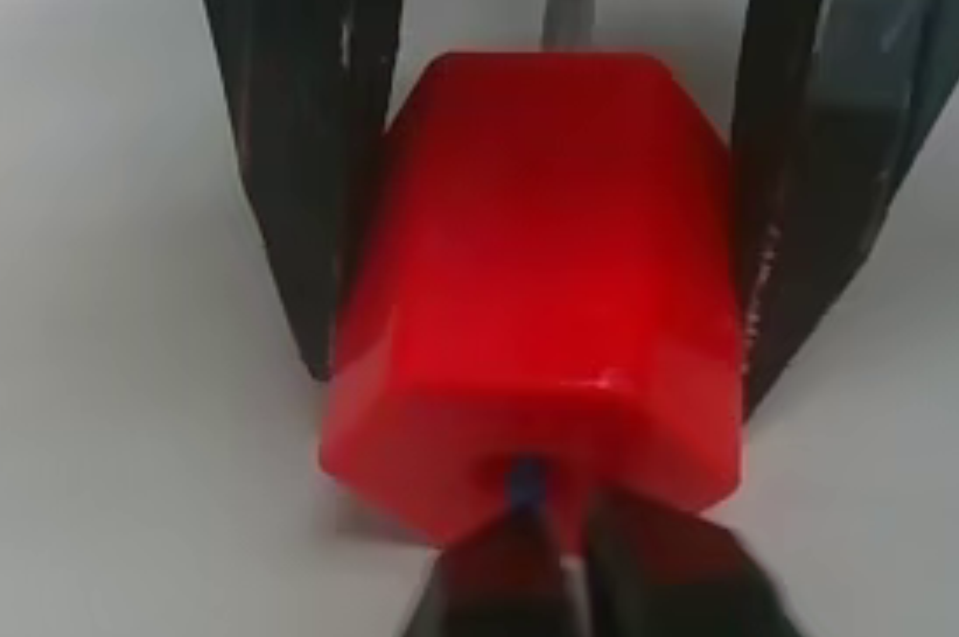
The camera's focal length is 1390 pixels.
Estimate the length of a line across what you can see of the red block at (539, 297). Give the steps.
Real size ~ 2.9 cm
Edges: (352, 293), (740, 303)
Apparent size = sqrt((740 - 352)**2 + (303 - 293)**2) = 388 px
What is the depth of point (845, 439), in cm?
11.3
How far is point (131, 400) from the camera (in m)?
0.122
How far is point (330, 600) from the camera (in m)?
0.111
